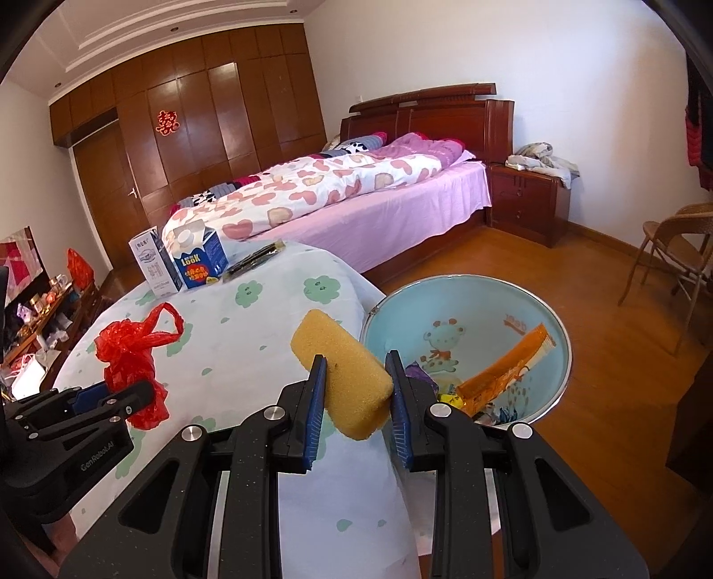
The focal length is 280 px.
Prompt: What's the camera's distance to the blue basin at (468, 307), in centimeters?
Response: Somewhere near 35.4 cm.

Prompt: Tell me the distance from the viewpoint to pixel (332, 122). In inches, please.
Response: 129.1 in, roughly.

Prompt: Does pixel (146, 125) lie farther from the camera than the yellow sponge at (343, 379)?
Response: yes

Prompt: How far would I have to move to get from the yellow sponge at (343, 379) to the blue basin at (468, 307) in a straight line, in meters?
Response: Roughly 0.294 m in a straight line.

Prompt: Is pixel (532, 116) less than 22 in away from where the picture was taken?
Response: no

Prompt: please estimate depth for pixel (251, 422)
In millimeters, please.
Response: Approximately 72 mm.

